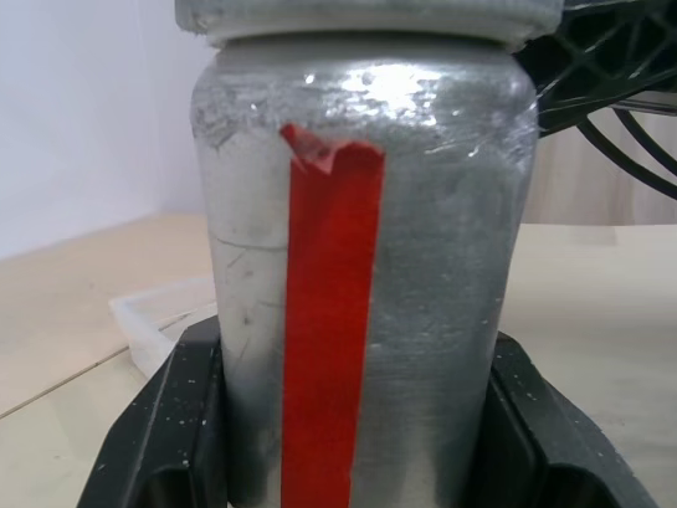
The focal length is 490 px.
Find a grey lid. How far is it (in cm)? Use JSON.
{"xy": [508, 21], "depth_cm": 5.5}
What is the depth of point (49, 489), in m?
0.213
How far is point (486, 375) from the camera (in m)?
0.068
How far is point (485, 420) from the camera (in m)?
0.071
